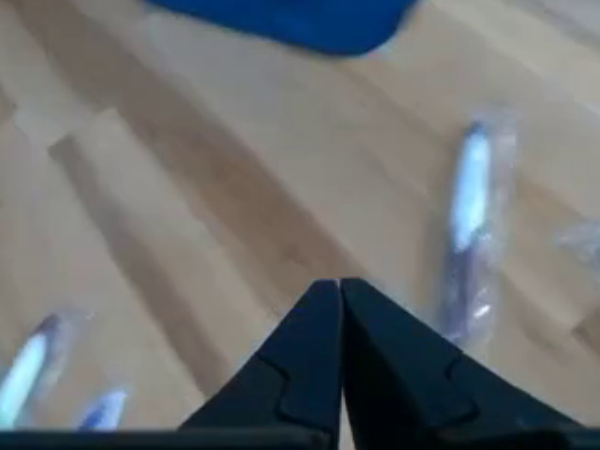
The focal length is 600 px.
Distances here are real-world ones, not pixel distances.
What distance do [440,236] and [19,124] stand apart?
0.817ft

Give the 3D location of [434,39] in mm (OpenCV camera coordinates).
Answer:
(72, -100, 318)

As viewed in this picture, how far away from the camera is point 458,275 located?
25.5cm

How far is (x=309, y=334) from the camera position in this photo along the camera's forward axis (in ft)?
0.264

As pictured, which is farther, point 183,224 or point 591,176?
point 183,224

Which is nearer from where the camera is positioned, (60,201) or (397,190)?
(397,190)

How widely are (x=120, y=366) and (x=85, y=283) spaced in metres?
0.048

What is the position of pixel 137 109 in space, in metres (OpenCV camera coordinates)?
(-0.092, -0.065, 0.335)

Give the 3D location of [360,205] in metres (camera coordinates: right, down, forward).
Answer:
(0.028, -0.009, 0.281)

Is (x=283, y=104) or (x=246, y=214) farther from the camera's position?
(x=283, y=104)

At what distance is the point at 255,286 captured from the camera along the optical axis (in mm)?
271

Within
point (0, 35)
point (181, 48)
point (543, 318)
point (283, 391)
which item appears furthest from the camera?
point (0, 35)

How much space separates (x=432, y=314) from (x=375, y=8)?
180mm

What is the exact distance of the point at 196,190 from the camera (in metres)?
0.302

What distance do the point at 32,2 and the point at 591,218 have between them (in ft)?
1.214

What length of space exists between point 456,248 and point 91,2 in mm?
288

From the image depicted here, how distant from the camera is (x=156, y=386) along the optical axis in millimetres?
258

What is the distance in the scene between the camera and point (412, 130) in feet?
0.968

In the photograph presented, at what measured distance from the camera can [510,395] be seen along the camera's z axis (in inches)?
2.56

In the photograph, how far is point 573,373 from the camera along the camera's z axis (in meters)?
0.231

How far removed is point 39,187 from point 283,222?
140mm

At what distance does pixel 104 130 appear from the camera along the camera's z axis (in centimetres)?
33.2

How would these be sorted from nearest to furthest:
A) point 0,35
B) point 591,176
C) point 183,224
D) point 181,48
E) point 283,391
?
point 283,391
point 591,176
point 183,224
point 181,48
point 0,35
